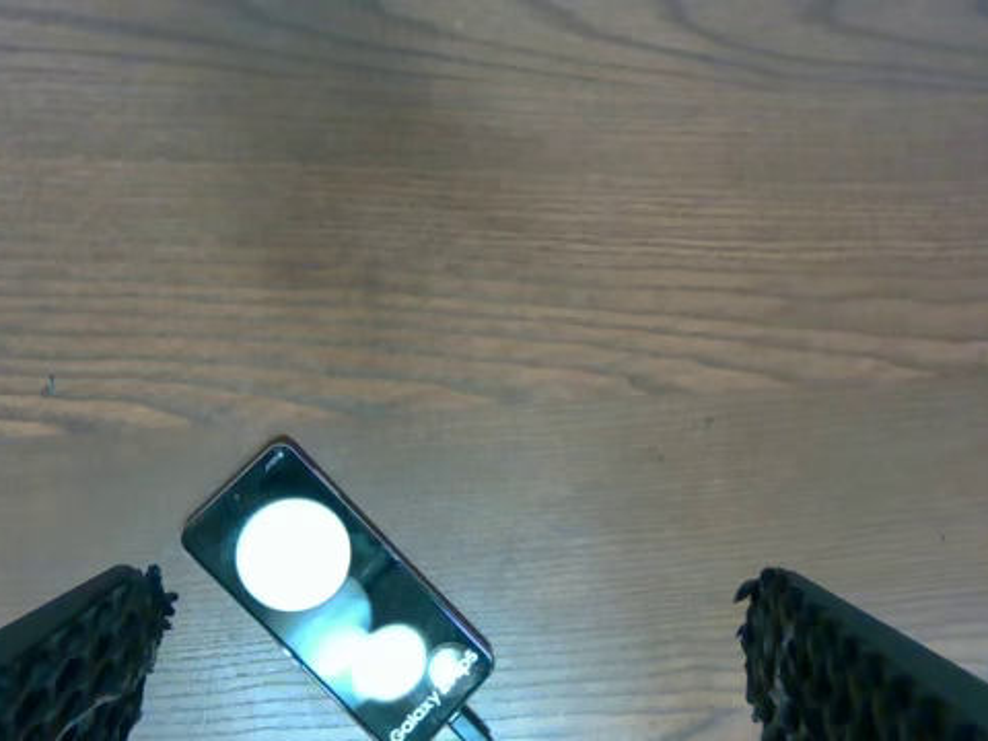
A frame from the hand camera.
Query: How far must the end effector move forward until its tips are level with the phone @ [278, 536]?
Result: ~19.3 cm
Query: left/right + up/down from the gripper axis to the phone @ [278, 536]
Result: left 8.8 cm, down 14.9 cm
